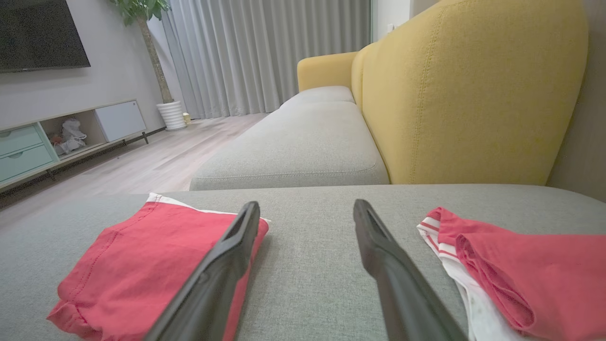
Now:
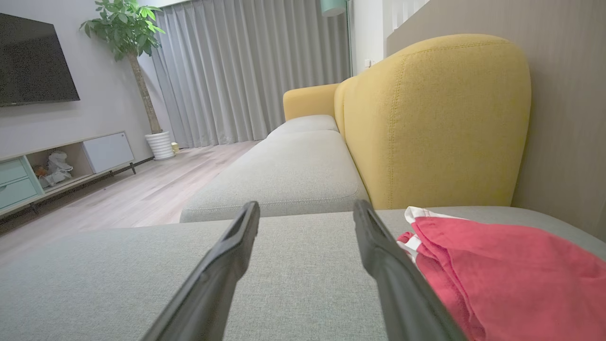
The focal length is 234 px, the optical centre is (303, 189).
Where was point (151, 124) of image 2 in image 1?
[162, 93]
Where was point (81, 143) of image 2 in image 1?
[93, 111]
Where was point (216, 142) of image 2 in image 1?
[227, 113]
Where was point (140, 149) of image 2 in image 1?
[152, 119]
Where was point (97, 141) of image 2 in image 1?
[109, 109]
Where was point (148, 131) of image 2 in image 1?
[159, 101]
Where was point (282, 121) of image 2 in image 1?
[295, 92]
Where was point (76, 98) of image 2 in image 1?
[87, 65]
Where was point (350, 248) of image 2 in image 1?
hidden
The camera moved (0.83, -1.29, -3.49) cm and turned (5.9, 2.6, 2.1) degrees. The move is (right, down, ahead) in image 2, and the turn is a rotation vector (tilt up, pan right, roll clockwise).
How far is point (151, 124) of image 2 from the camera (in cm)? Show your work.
Match in image 1: (162, 93)
Lens distortion: small
Without the rotation = (162, 93) rotated by (-5.9, -2.6, -2.1) degrees = (149, 123)
Parallax in x = 149 − 151 = -2 px, too small to triangulate
Estimated depth ≈ 325.0 cm
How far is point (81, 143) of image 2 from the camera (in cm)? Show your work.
Match in image 1: (93, 111)
Lens distortion: too large to triangulate
Estimated depth ≈ 207.4 cm
